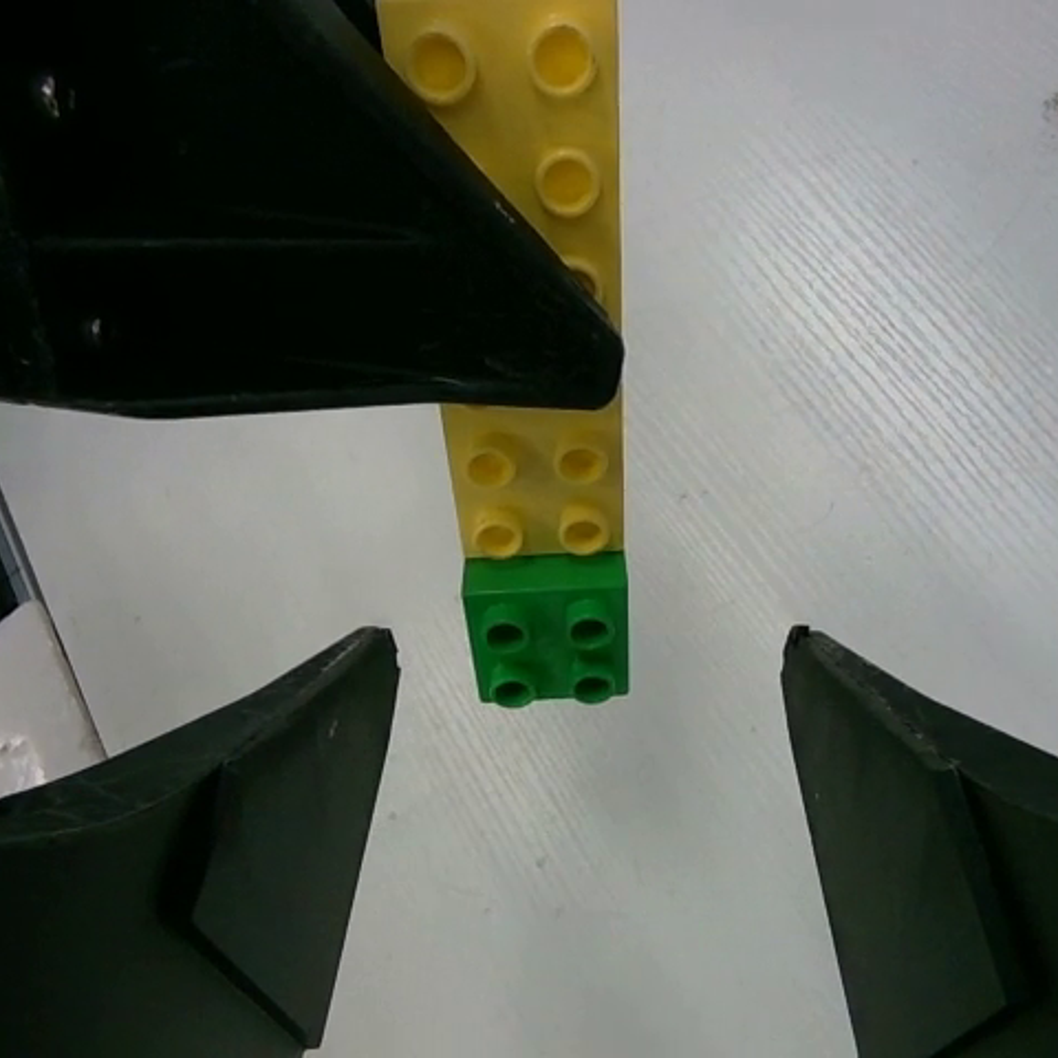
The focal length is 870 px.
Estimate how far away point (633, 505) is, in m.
0.306
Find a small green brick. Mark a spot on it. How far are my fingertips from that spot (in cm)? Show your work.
Where the fingertips would meet: pixel (585, 647), depth ≈ 14.9 cm
Small green brick: pixel (545, 616), depth ≈ 16.0 cm
Ahead = object depth − fingertip depth = 16.0 − 14.9 = 1.1 cm
Right of the fingertips ≈ -0.7 cm
Down from the fingertips ≈ -0.4 cm
Straight-line distance = √(ahead² + right² + down²) = √(1.1² + (-0.7)² + (-0.4)²) = 1.4 cm
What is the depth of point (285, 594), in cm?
34.9
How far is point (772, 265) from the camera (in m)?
0.306
